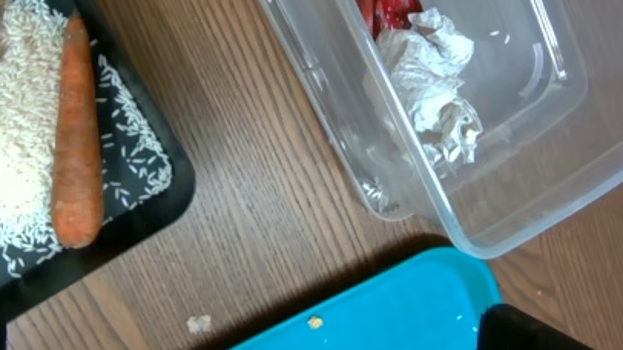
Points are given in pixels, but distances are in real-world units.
Question: What's the straight distance from pixel (266,192) over to pixel (591,257)? Roughly is fine.
Answer: 27 centimeters

Question: How far is pixel (611,212) from where the picture was taken? Roughly is fine.
Answer: 43 centimeters

Question: Check whether the distance from the camera to pixel (591,257) exceeds 70 centimeters.
Answer: no

